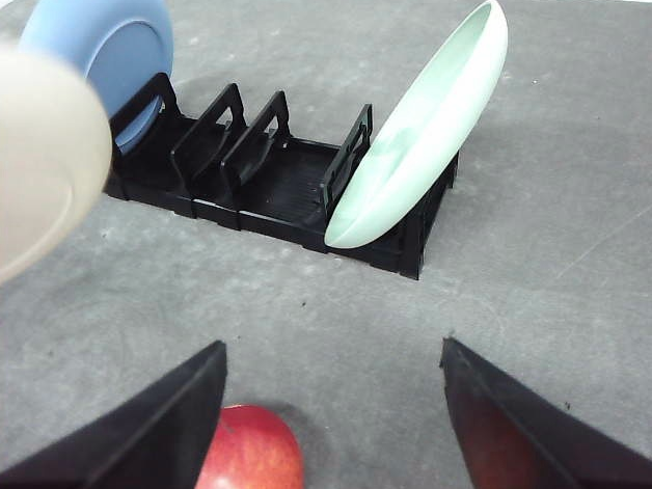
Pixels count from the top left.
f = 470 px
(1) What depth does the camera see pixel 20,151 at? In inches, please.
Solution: It's roughly 10.7 in from the lens.
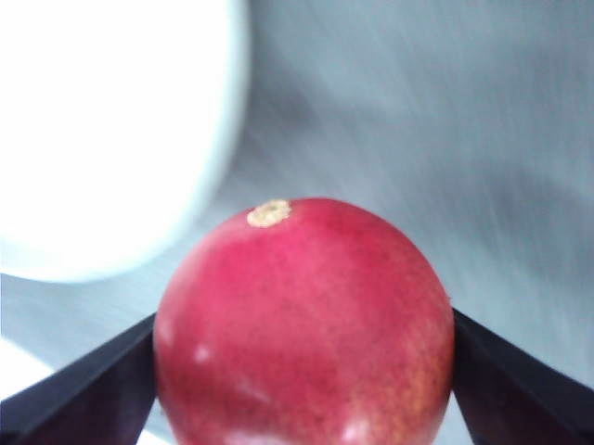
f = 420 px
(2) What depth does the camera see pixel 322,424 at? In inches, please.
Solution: It's roughly 2.9 in from the lens.
